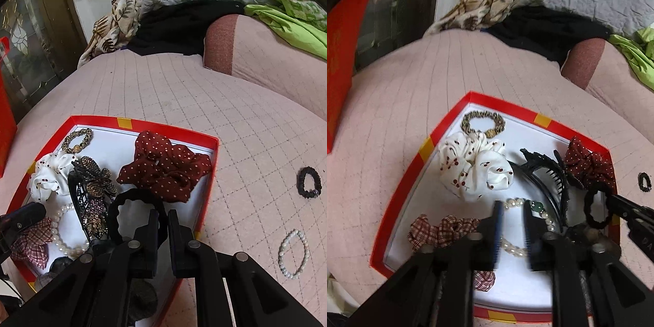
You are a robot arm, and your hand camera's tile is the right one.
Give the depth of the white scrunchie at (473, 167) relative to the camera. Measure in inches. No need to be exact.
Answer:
The white scrunchie at (473, 167) sits about 5in away.
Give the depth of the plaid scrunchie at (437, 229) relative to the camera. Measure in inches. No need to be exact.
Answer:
The plaid scrunchie at (437, 229) sits about 4in away.
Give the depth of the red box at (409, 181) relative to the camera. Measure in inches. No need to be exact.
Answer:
The red box at (409, 181) sits about 5in away.
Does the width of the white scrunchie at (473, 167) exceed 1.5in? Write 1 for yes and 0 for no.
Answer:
1
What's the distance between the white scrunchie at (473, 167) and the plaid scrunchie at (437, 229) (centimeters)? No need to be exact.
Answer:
roughly 6cm
